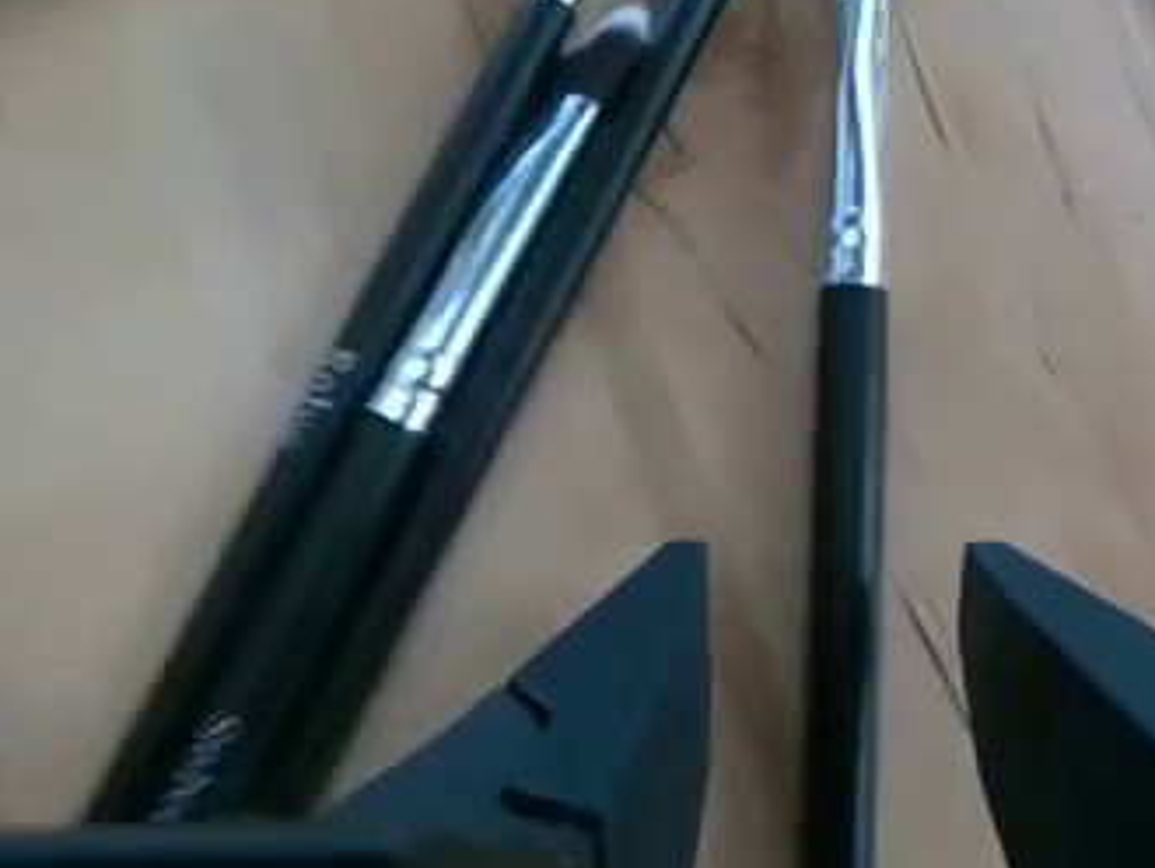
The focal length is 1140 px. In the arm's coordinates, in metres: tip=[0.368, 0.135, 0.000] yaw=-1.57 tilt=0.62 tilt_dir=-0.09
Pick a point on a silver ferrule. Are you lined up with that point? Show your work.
Silver ferrule: at (432, 355)
Spot straight below the gripper: (839, 595)
Error right in the picture ≈ -0.043 m
Error up in the picture ≈ 0.024 m
Picture right, in the arm's axes = (cos(yaw), sin(yaw)) = (cos(-1.57), sin(-1.57)) = (0.001, -1.000)
Picture up, in the arm's axes = (-sin(yaw), cos(yaw)) = (1.000, 0.001)
Move = error right × picture right + error up × picture up = -0.043 × (0.001, -1.000) + 0.024 × (1.000, 0.001) = (0.024, 0.043) m
Target = tip + move = (0.368, 0.135) + (0.024, 0.043) = (0.392, 0.178) m
Distance to move = √(0.024² + 0.043²) = 0.049 m
Lined up (within 0.02 m)? 0.049 ≥ 0.02, so no
